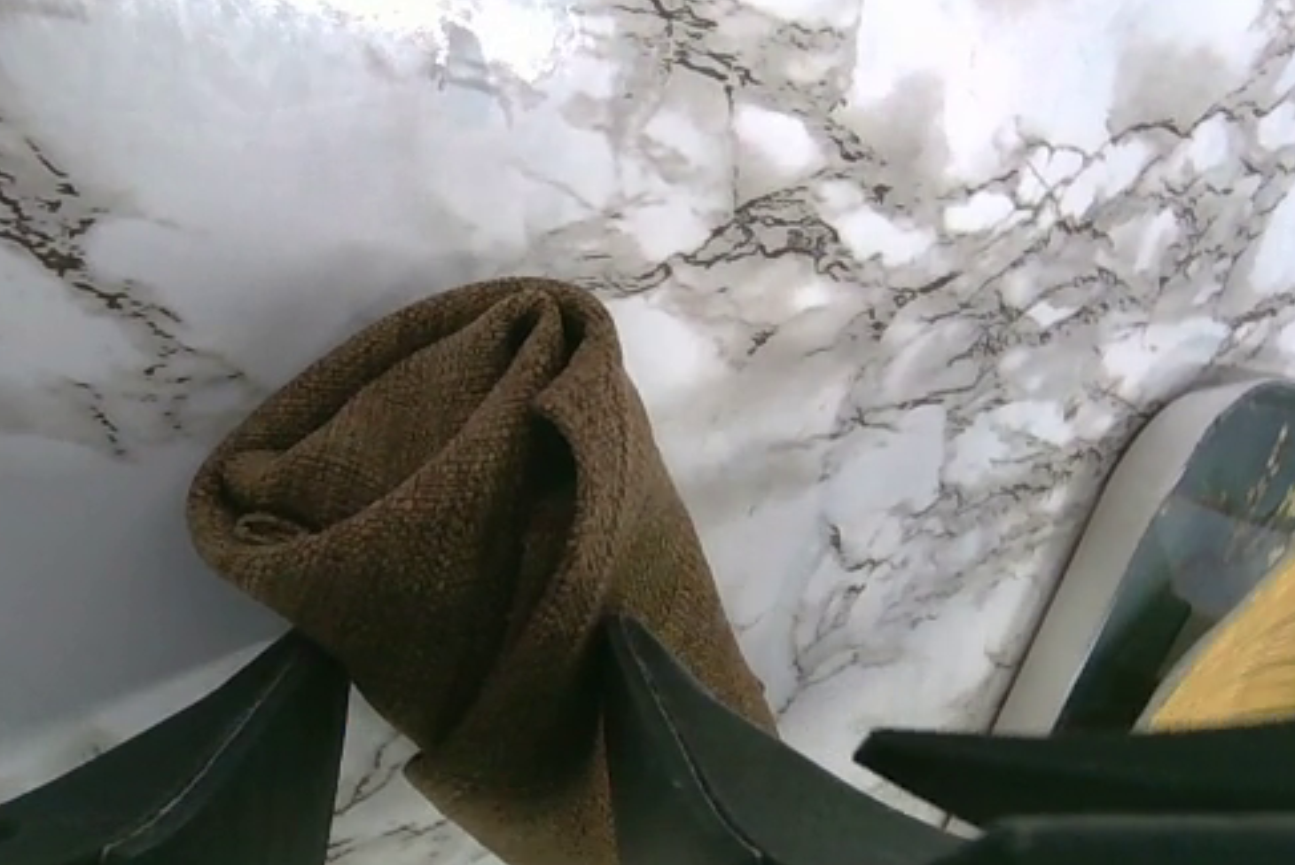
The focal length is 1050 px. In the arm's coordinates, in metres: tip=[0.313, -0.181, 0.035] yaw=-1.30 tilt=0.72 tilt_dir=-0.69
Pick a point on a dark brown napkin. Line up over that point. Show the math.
Dark brown napkin: pixel (448, 496)
Going straight down, the gripper lands at: (473, 639)
Offset right in the picture ~ -0.007 m
Offset up in the picture ~ 0.028 m
Picture right, in the arm's axes = (cos(yaw), sin(yaw)) = (cos(-1.30), sin(-1.30)) = (0.267, -0.964)
Picture up, in the arm's axes = (-sin(yaw), cos(yaw)) = (0.964, 0.267)
Move = offset right * picture right + offset up * picture up = -0.007 * (0.267, -0.964) + 0.028 * (0.964, 0.267) = (0.025, 0.014) m
Target = tip + move = (0.313, -0.181) + (0.025, 0.014) = (0.338, -0.167) m
Distance to move = sqrt(0.025**2 + 0.014**2) = 0.029 m
Lined up to begin with (within 0.02 m)? 0.029 >= 0.02, so no
